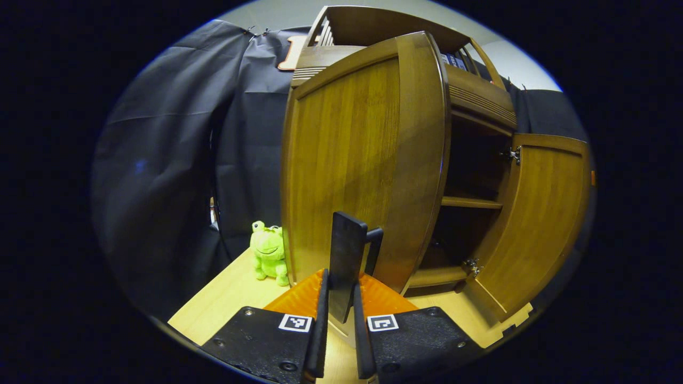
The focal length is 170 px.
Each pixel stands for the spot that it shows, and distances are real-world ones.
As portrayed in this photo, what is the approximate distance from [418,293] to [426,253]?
17.6cm

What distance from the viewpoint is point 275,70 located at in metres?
0.54

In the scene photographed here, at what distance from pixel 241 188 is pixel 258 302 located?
0.50 meters

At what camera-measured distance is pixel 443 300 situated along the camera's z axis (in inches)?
15.13

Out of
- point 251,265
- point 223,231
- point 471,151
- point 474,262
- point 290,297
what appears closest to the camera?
point 290,297

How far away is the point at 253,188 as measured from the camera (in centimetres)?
65.0

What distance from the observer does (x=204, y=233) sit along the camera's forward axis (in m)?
0.53

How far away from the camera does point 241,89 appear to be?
49.7cm

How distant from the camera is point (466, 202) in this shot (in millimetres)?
303

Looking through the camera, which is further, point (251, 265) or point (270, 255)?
point (251, 265)

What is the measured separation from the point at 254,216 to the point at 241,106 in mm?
548

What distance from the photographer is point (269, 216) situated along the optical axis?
0.71 m

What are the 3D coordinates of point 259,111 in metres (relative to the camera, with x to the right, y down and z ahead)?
(-0.335, -0.380, 0.562)

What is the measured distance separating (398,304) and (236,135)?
0.73 meters

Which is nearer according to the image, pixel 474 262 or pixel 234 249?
pixel 474 262

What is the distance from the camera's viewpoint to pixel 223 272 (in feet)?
1.47

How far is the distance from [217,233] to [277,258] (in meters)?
0.38

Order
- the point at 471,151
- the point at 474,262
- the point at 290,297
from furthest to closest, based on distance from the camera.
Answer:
1. the point at 471,151
2. the point at 474,262
3. the point at 290,297

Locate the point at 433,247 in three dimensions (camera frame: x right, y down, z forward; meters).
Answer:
(0.364, 0.245, 0.582)

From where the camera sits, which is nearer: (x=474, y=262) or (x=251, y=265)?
(x=474, y=262)

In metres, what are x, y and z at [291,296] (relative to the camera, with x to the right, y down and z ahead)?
(-0.032, 0.074, 0.087)

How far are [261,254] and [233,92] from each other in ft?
2.26

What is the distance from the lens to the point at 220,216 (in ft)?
1.93
